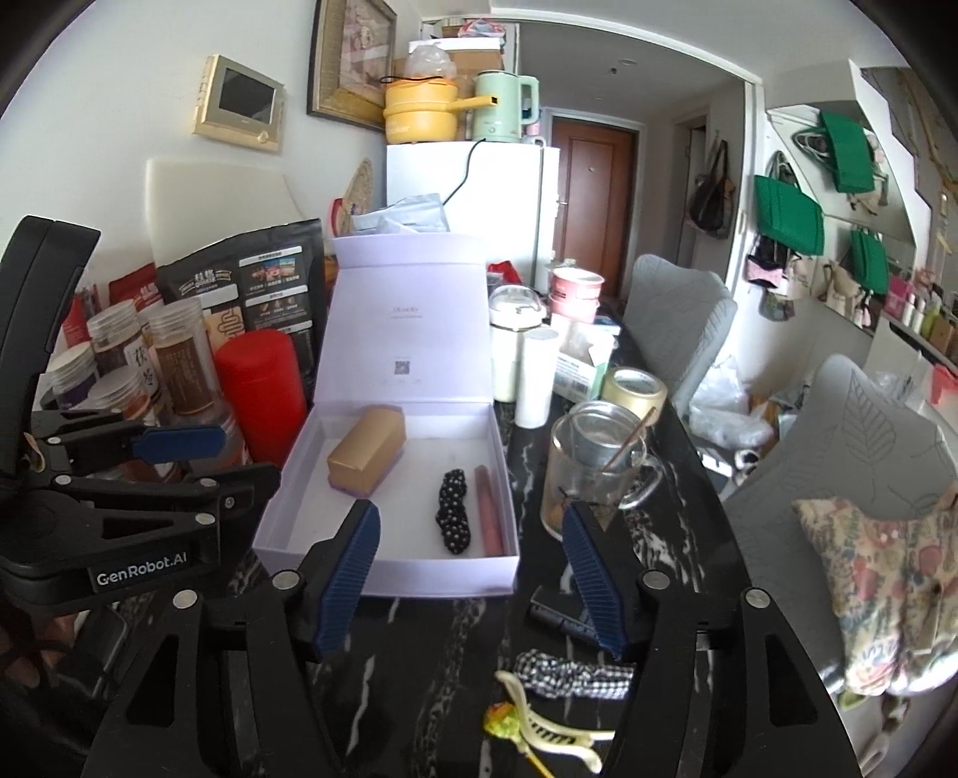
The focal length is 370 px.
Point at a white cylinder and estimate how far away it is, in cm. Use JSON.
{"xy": [540, 344], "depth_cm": 43.7}
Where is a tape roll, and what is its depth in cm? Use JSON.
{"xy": [633, 398], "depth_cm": 49.2}
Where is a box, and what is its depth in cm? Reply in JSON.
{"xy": [407, 328], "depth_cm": 47.1}
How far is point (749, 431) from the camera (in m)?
1.433
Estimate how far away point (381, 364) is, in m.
0.450
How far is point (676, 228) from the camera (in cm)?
247.5
